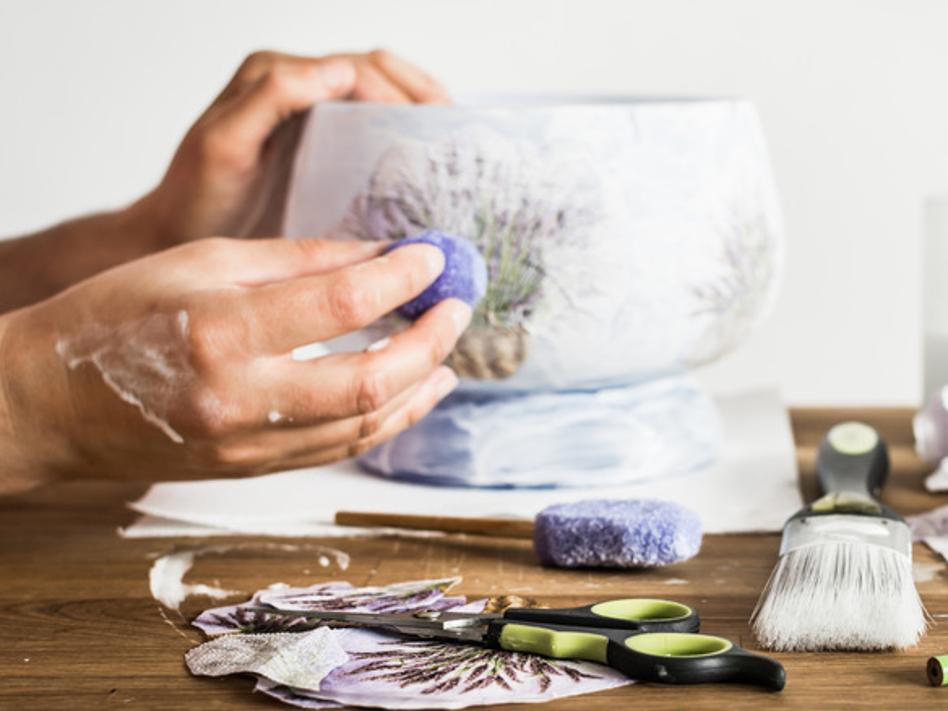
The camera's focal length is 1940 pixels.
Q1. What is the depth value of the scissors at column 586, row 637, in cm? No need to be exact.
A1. ~59 cm.

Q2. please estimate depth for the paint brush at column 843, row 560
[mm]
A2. ~627 mm.

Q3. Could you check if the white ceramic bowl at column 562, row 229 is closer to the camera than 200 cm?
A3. Yep.

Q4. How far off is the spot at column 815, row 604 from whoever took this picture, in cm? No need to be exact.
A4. ~61 cm.

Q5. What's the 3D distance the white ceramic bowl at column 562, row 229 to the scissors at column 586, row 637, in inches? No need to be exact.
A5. ~8 in.

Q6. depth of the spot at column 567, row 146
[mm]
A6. ~752 mm.

